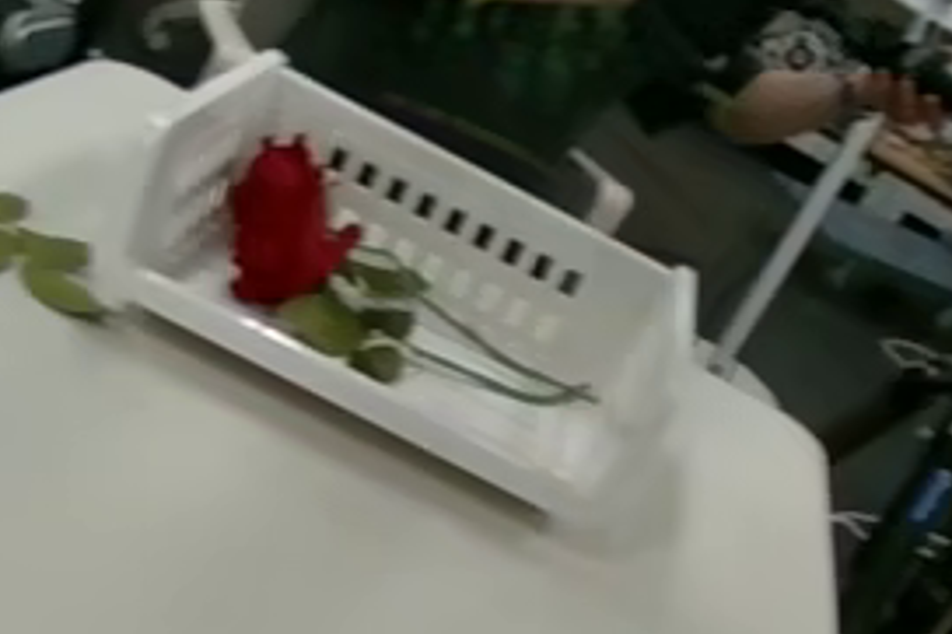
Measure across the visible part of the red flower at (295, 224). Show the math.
True size ≈ 10.0 cm
Endpoints: (292, 142), (298, 296)
Apparent size = √((298 − 292)² + (296 − 142)²) = 154 px
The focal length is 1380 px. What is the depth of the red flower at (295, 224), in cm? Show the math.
Depth = focal length × true size / apparent size = 1380 × 10.0 / 154 = 89.6 cm
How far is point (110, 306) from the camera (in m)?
0.85
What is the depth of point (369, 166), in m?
1.04
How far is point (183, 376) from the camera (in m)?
0.83
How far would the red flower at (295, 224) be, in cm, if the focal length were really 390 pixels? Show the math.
Depth = focal length × true size / apparent size = 390 × 10.0 / 154 = 25.3 cm
